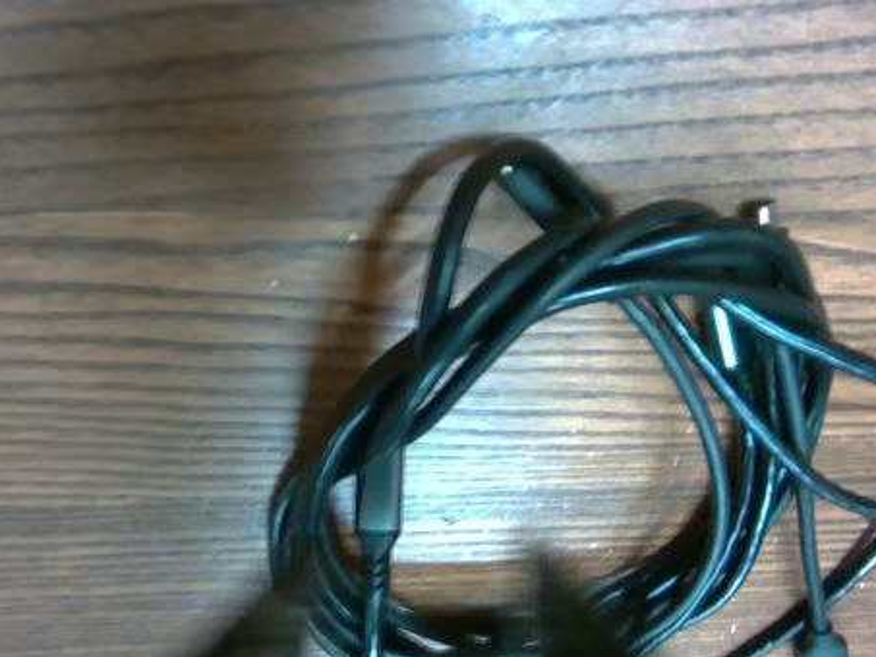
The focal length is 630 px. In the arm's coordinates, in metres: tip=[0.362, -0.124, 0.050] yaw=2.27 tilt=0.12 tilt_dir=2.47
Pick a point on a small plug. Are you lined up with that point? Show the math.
Small plug: pixel (822, 646)
Spot straight below the gripper: (406, 439)
Error right in the picture ~ 0.138 m
Error up in the picture ~ -0.103 m
Picture right, in the arm's axes = (cos(yaw), sin(yaw)) = (cos(2.27), sin(2.27)) = (-0.644, 0.765)
Picture up, in the arm's axes = (-sin(yaw), cos(yaw)) = (-0.765, -0.644)
Move = error right * picture right + error up * picture up = 0.138 * (-0.644, 0.765) + (-0.103) * (-0.765, -0.644) = (-0.010, 0.172) m
New position = tip + move = (0.362, -0.124) + (-0.010, 0.172) = (0.352, 0.048) m
Distance to move = sqrt((-0.010)**2 + 0.172**2) = 0.172 m
Lined up (within 0.02 m)? 0.172 >= 0.02, so no
